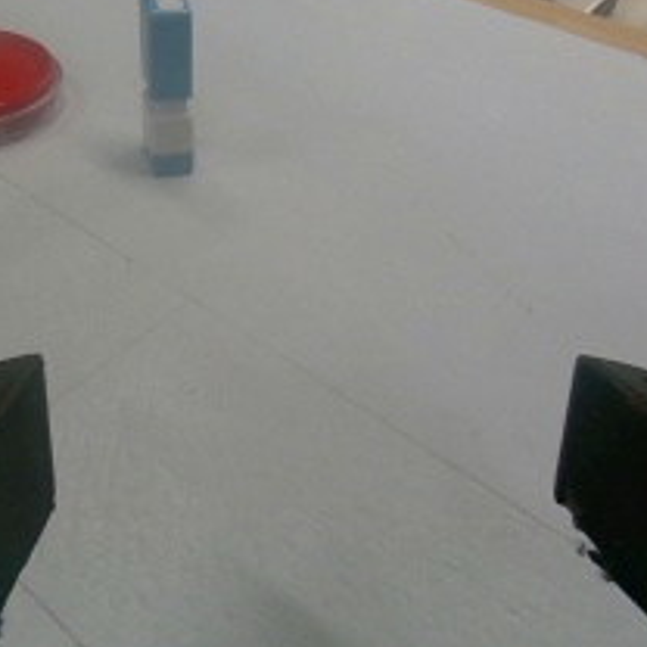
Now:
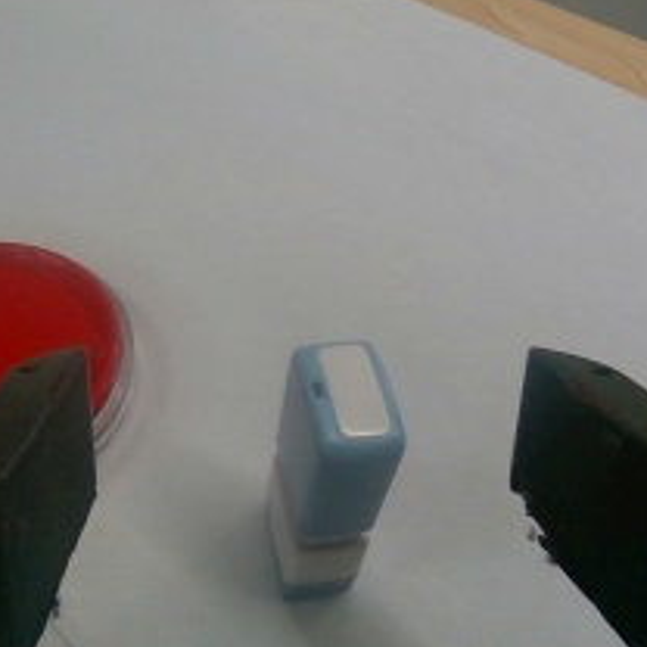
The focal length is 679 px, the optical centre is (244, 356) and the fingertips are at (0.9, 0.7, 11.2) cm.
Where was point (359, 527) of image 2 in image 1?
[181, 89]
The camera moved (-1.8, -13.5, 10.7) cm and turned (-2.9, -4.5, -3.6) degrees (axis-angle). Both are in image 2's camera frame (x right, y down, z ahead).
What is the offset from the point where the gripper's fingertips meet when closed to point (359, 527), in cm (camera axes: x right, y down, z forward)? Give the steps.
Same point in image 1: (181, 89)
Lens distortion: small
With the camera's turn undone = (181, 89) rotated by (2.9, 4.5, 3.6) degrees = (252, 48)
Disparity in y = 48 − 527 = -479 px
Pixels from centre = 48 − 356 = -308 px
Depth = (focal length × move down − pixels from centre × move ahead) ÷ disparity = (679 × (-13.5) − (-308) × 10.7) ÷ (-479) = (-9166.5 − (-3295.6)) ÷ (-479) = -5870.9 ÷ (-479) = 12.3 cm
Right of the camera = (x − centre x) × depth ÷ focal length = (359 − 244) × 12.3 ÷ 679 = 2.1 cm
Down from the camera = (y − centre y) × depth ÷ focal length = (527 − 356) × 12.3 ÷ 679 = 3.1 cm
From the fingertips = (right, down, depth) − fingertips = (2.1, 3.1, 12.3) − (0.9, 0.7, 11.2) = (1.2, 2.4, 1.1) cm
Between the fingers? no
